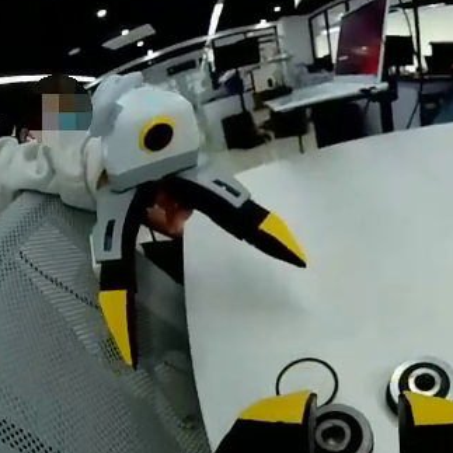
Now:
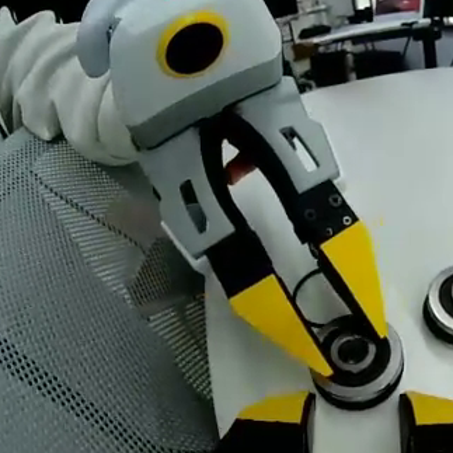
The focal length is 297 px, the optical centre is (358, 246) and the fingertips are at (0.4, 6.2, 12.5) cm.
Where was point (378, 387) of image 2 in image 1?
out of view
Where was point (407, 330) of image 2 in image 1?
[373, 412]
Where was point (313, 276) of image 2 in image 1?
[295, 365]
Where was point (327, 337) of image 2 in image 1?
[312, 423]
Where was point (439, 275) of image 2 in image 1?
[398, 368]
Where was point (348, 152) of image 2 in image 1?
[309, 237]
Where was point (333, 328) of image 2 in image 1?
[316, 416]
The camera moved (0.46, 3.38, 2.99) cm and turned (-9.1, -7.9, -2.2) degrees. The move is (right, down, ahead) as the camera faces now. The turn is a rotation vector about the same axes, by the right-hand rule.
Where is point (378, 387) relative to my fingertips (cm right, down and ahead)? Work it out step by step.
In image 1: out of view, so can't triangulate
Depth: about 11.3 cm
Right of the camera: about 0.8 cm
Down from the camera: about 5.8 cm
Offset = (right, down, depth) - fingertips = (0.8, 5.8, 11.3) - (0.4, 6.2, 12.5) = (0.4, -0.4, -1.2) cm
Would closing now pinch that exact spot? yes
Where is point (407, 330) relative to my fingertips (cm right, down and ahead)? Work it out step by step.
In image 1: (373, 412)
Lens distortion: too large to triangulate
Depth: about 14.7 cm
Right of the camera: about 2.5 cm
Down from the camera: about 4.3 cm
Offset = (right, down, depth) - fingertips = (2.5, 4.3, 14.7) - (0.4, 6.2, 12.5) = (2.1, -1.9, 2.2) cm
Would closing now pinch that exact spot? no
